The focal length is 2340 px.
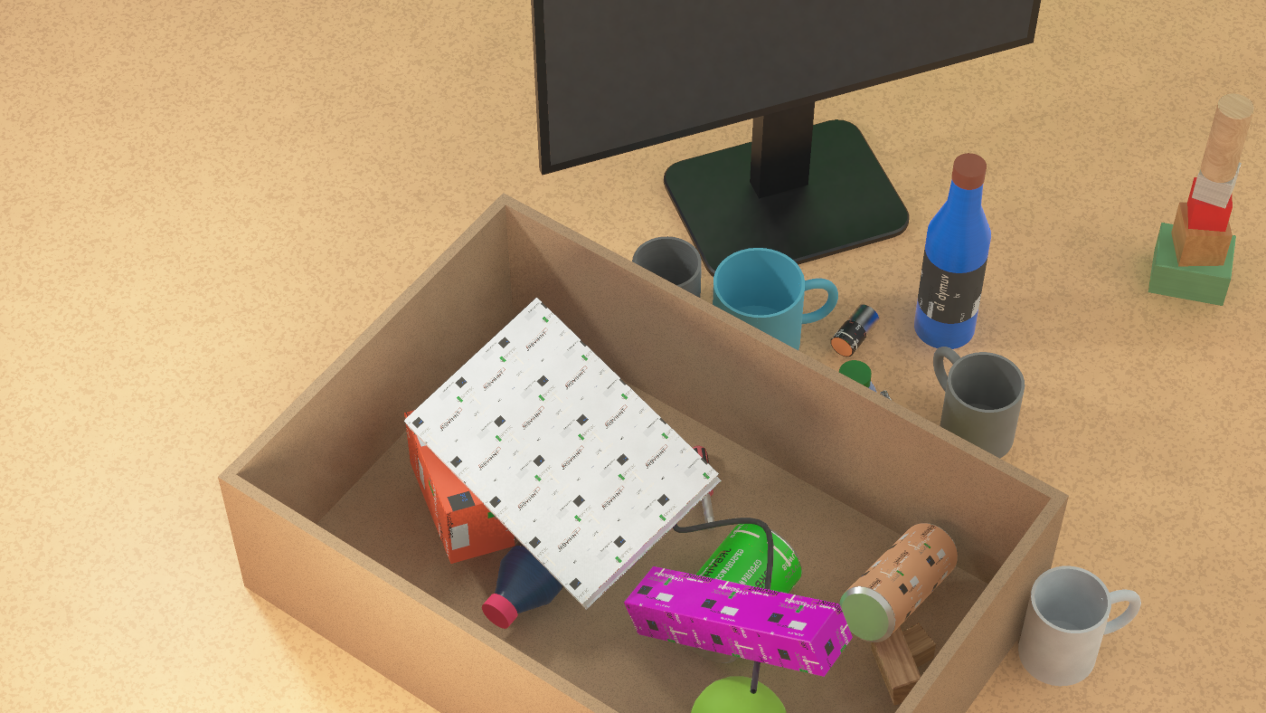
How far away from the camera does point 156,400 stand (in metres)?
2.256

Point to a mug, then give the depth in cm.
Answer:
[1069, 623], 209.0 cm

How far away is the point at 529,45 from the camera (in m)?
2.558

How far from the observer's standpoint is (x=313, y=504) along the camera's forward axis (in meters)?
2.138

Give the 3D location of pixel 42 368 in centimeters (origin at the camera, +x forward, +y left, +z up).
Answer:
(228.0, 57.6, -1.2)

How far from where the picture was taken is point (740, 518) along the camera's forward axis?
206.7cm

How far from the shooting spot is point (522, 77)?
2.528m

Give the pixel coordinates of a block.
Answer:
(896, 666)

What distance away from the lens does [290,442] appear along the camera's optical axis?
6.714 ft

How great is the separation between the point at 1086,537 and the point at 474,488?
22.48 inches

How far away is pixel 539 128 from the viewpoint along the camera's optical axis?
219.6 cm

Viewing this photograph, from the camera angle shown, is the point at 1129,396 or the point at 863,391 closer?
the point at 863,391

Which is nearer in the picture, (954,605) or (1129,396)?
(954,605)

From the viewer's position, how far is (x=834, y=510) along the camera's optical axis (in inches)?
85.39

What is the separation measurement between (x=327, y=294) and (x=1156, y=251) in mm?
827

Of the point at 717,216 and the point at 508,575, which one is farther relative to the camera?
the point at 717,216

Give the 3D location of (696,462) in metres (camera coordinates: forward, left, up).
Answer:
(2.006, -0.055, -0.091)

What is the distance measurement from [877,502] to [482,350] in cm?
38.9

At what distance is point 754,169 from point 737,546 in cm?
48.8
